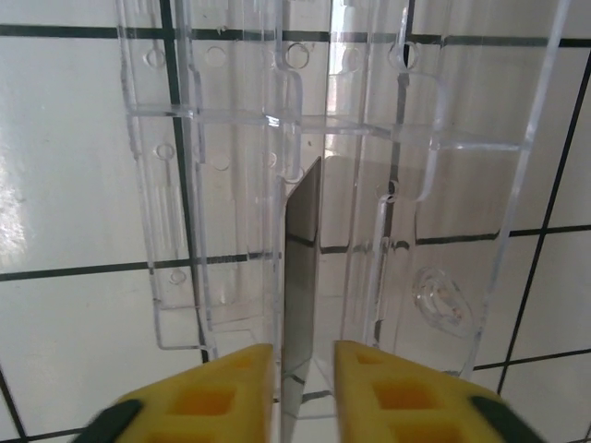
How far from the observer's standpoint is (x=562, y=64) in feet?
0.58

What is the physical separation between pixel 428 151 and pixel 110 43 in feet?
0.48

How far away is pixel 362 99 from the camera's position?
0.540 feet

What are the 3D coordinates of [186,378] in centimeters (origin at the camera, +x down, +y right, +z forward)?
(3.0, -2.1, 7.1)

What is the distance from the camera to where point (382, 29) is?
0.509 ft

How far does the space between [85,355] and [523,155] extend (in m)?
0.25

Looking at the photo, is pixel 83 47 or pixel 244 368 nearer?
pixel 244 368

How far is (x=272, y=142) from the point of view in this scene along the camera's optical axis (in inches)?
6.45

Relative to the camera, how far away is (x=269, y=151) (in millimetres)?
165

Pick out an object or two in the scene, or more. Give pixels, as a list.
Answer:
- dark credit card [302,268]
- clear plastic tray [231,138]

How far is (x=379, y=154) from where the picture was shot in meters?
0.18

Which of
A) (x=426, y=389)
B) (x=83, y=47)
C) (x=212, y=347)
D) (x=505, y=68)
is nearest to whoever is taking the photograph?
(x=426, y=389)

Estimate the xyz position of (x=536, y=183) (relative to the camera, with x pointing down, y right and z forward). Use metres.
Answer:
(-0.023, 0.134, 0.200)

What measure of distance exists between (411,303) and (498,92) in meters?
0.12

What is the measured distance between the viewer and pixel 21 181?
150 millimetres

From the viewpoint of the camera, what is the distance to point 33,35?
13.3 cm

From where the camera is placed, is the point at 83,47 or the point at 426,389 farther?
the point at 83,47

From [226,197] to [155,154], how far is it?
0.04 meters
